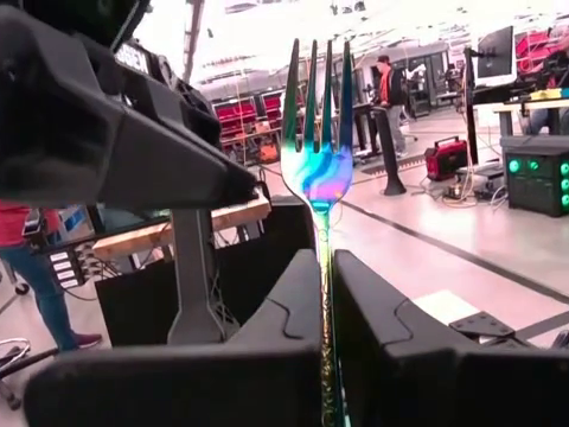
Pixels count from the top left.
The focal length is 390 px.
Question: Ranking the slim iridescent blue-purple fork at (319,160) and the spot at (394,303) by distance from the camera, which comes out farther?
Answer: the slim iridescent blue-purple fork at (319,160)

